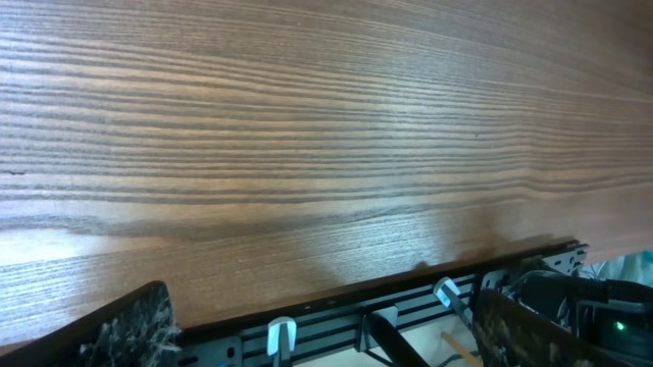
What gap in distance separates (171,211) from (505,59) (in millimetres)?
373

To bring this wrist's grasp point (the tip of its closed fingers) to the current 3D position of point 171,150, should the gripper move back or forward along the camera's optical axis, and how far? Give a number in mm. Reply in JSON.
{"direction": "forward", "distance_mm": 154}

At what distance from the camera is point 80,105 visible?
0.219 metres

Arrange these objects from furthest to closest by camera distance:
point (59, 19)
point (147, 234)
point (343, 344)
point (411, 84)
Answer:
point (343, 344), point (411, 84), point (147, 234), point (59, 19)

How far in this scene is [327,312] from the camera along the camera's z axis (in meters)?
0.333

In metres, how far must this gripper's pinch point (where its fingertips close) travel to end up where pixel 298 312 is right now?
0.250

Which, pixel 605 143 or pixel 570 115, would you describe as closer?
pixel 570 115

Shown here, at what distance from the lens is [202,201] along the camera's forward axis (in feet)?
0.885

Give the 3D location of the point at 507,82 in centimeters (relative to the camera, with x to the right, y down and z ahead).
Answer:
(20.5, -11.7, 37.4)

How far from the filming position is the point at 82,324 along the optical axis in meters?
0.066

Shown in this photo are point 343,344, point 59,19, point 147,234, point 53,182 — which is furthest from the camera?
point 343,344

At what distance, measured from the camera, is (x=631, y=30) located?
0.441m

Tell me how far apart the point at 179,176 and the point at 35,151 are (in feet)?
0.291

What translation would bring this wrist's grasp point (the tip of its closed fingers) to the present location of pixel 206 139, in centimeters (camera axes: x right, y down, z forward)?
(-9.3, -6.9, 16.2)

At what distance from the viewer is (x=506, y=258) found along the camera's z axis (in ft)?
1.520

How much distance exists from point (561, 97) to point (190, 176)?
45.2 cm

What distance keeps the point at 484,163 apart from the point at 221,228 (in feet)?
1.003

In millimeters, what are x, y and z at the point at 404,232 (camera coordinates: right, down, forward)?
(87, 54, 371)

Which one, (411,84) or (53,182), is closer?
(53,182)

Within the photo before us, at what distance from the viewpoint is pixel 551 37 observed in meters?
0.383

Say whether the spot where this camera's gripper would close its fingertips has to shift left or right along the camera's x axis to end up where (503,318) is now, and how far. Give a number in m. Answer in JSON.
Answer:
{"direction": "right", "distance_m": 0.045}

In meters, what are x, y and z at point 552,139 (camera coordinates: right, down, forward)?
(0.300, -0.061, 0.436)

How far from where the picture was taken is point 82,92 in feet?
0.712

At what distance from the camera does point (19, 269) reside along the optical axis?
230 mm

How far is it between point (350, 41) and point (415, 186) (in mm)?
164

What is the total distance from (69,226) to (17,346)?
10.0cm
